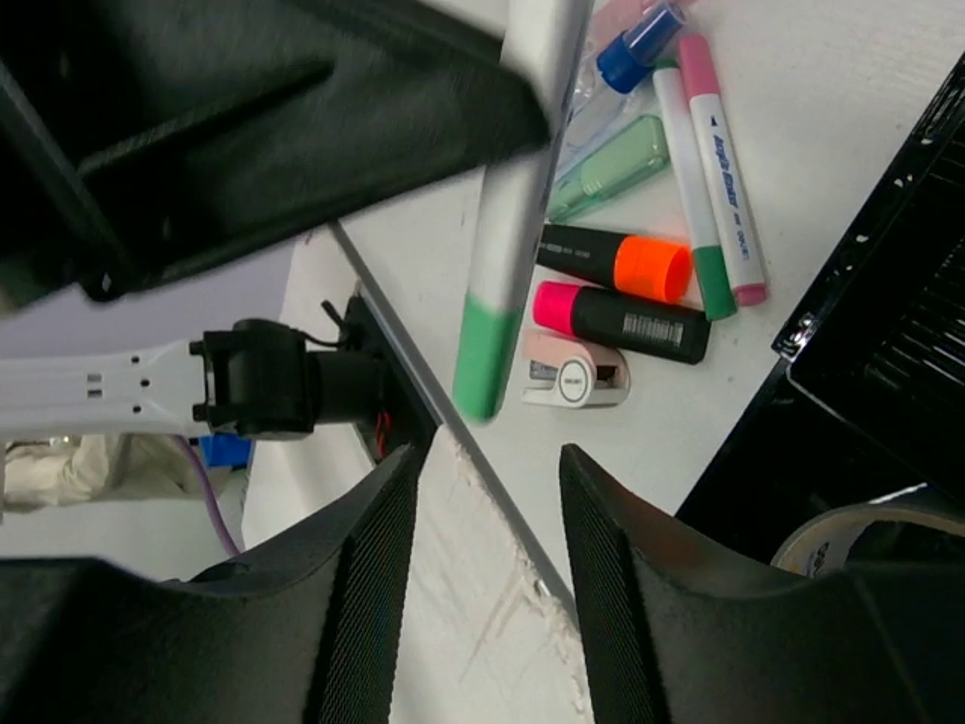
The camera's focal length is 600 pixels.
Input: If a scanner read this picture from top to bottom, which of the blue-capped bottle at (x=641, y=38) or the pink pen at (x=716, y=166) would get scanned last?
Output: The pink pen
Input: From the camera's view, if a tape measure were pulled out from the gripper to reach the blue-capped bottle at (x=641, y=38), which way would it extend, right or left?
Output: Right
